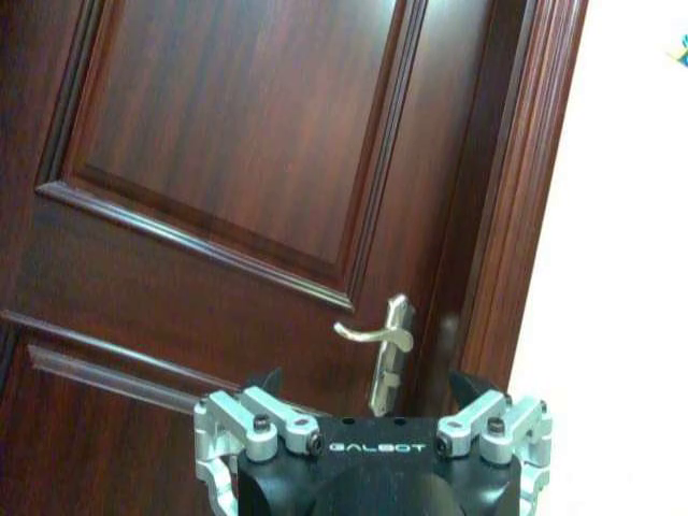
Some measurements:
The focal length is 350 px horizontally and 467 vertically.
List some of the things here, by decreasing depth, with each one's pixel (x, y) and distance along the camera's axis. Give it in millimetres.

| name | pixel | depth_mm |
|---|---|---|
| silver door handle | [396, 339] | 522 |
| brown wooden door | [217, 186] | 504 |

